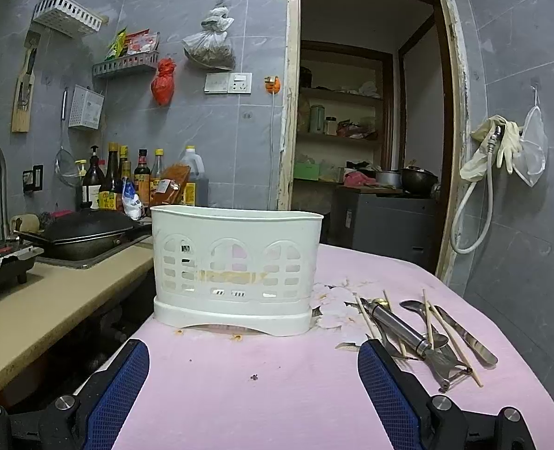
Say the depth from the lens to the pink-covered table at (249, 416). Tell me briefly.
About 0.170 metres from the camera.

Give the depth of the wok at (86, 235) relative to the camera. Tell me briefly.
Somewhere near 0.525 metres.

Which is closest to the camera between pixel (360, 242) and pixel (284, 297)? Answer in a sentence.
Pixel (284, 297) is closest.

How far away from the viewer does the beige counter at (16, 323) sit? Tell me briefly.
Close to 0.213 metres.

